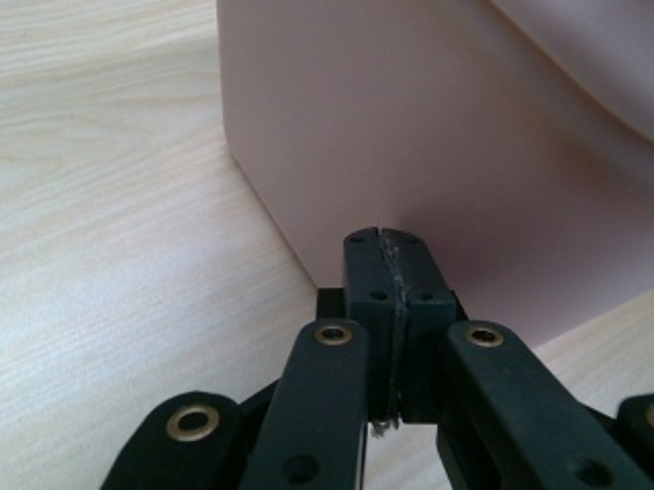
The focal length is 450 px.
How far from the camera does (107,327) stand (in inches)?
6.09

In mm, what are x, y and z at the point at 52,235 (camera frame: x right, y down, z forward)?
(-103, -3, 169)

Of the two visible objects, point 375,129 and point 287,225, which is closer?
point 375,129

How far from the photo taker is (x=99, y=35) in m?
0.228

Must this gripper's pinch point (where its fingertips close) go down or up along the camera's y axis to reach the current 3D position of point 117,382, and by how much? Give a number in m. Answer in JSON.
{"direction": "down", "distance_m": 0.037}

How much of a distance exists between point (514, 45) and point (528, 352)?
4.6 centimetres

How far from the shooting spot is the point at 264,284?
6.79 inches

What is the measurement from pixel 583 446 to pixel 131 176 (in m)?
0.185

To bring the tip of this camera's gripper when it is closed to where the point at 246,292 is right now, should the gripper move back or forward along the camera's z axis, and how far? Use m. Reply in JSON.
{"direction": "forward", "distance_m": 0.057}

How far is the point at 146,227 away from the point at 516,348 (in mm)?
149

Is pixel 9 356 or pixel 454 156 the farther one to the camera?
pixel 9 356

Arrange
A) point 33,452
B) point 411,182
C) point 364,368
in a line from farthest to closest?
point 33,452
point 411,182
point 364,368

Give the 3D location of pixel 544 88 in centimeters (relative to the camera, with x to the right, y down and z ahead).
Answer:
(3.1, -2.2, 6.1)

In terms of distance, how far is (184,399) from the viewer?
0.064m

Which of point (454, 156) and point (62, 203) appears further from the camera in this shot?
point (62, 203)

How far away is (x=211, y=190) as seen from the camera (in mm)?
191

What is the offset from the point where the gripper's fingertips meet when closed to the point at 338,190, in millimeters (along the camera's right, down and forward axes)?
(-11, -22, 10)

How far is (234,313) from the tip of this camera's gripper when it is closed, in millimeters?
73

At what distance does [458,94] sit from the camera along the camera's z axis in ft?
0.236

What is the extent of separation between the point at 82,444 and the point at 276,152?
111 mm

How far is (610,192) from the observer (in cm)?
6.2

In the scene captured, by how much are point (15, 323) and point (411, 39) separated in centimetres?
15.3

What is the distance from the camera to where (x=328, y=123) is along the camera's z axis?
107 millimetres

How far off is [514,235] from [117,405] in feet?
0.428

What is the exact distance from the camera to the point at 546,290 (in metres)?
0.081

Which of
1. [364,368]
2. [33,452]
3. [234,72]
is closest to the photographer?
[364,368]

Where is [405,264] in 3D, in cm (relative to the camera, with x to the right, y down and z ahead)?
(1.6, 0.4, 9.0)
